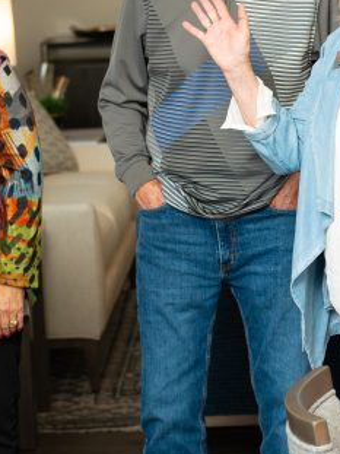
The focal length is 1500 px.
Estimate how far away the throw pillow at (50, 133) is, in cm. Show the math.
Edge pixels: (29, 90), (47, 176)
Real size: about 33.8 cm
Size in pixels = sqrt((47 - 29)^2 + (176 - 90)^2) = 88 px
Distance from the camera = focal length * real size / size in pixels = 1500 * 33.8 / 88 = 576.1 cm
